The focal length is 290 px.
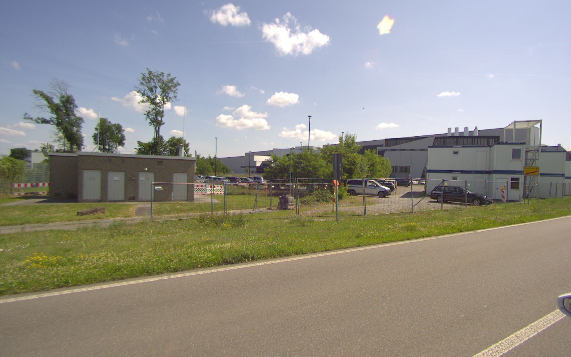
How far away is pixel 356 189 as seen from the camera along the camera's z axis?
33536 mm

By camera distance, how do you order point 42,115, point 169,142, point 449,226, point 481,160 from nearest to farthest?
1. point 449,226
2. point 481,160
3. point 42,115
4. point 169,142

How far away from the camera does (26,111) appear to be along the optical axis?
5519cm

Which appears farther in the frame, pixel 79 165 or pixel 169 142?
pixel 169 142

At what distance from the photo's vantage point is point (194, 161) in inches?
944

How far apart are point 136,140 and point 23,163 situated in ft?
160

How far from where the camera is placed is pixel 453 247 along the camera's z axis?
22.1ft

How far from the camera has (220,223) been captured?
1009 centimetres

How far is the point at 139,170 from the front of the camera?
846 inches

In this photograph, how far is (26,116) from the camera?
5460 cm

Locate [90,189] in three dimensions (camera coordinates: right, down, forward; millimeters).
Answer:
(-13656, 597, 20243)

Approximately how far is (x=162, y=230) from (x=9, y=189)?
22.2m

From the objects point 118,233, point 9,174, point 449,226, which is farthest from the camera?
point 9,174

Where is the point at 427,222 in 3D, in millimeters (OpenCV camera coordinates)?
(4651, 1343, 9713)

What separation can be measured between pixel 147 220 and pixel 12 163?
732 inches

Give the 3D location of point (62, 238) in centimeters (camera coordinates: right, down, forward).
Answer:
(-591, 145, 769)

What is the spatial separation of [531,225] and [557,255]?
5.29 metres

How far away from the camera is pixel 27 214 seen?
14930 mm

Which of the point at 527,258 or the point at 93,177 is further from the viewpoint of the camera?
the point at 93,177

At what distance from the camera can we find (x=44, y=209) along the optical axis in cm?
1618

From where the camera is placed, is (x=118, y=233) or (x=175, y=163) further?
(x=175, y=163)

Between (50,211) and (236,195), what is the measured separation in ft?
44.9

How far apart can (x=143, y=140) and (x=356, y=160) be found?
54597mm
